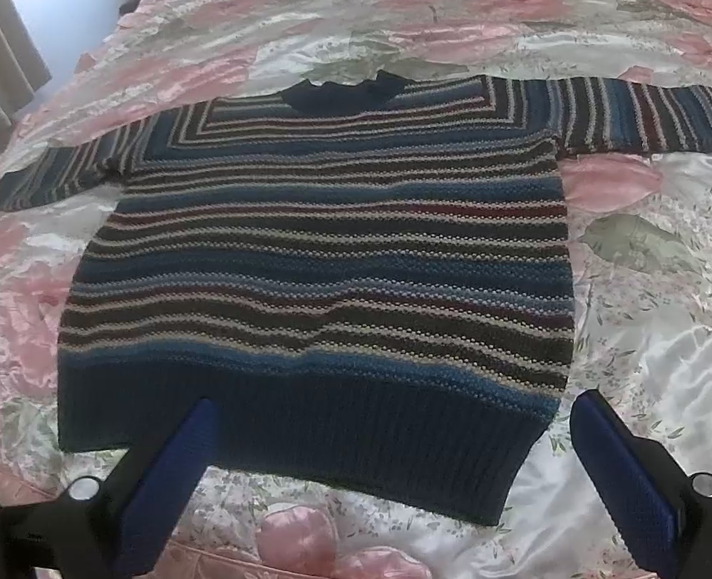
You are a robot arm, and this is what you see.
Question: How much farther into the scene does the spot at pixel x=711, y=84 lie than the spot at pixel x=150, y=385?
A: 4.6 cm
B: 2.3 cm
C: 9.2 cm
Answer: C: 9.2 cm

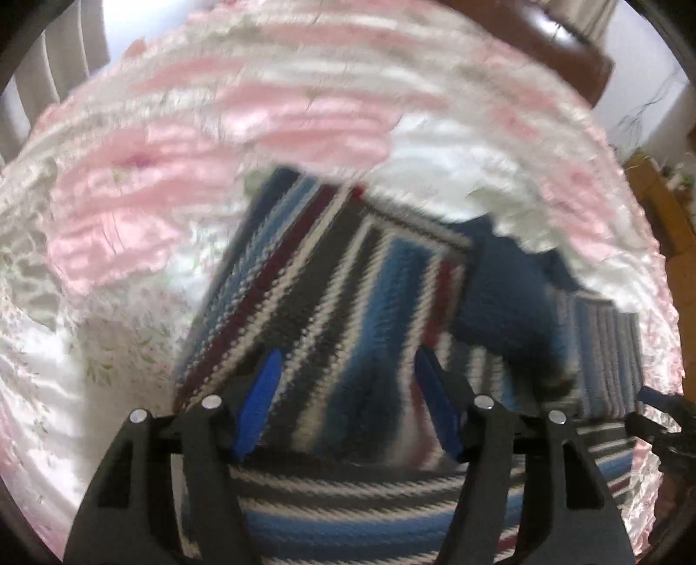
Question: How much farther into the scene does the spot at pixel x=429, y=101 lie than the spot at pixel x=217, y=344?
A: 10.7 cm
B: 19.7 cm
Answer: B: 19.7 cm

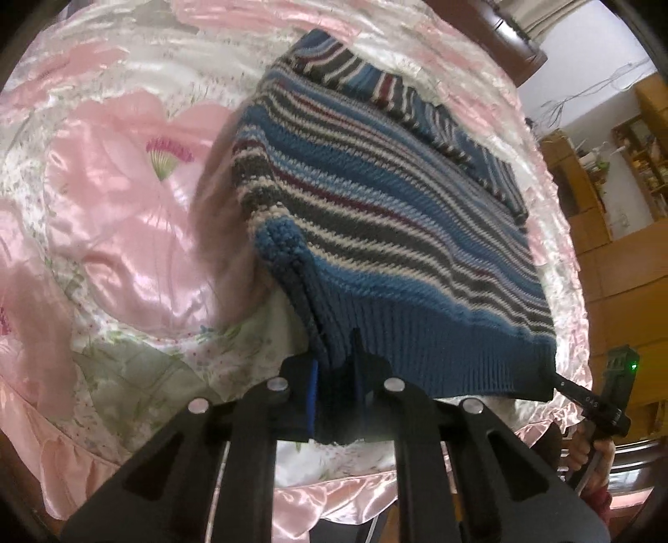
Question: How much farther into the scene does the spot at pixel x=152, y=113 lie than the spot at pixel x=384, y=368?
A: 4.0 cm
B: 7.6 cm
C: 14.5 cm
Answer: A: 4.0 cm

